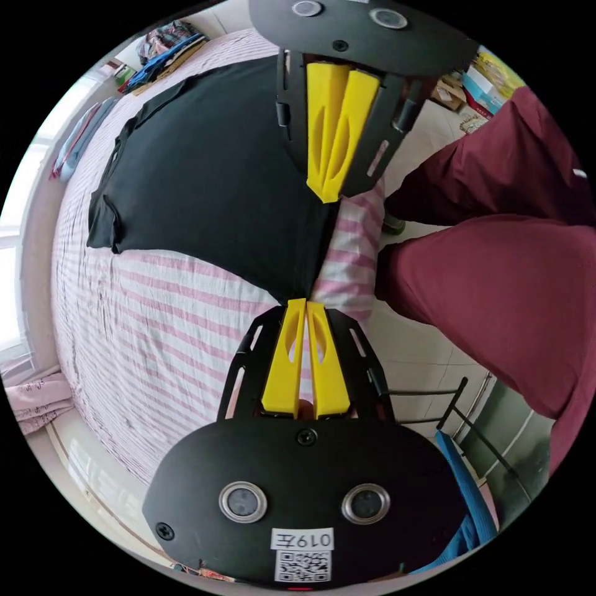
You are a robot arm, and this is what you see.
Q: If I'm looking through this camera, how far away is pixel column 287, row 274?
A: approx. 18.9 centimeters
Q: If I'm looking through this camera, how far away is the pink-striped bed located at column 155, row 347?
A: approx. 24.7 centimeters
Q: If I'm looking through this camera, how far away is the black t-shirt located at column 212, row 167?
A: approx. 17.8 centimeters
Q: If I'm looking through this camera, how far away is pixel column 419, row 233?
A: approx. 67.5 centimeters
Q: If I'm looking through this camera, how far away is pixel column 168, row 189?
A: approx. 19.1 centimeters
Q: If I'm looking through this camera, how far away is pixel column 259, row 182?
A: approx. 17.4 centimeters
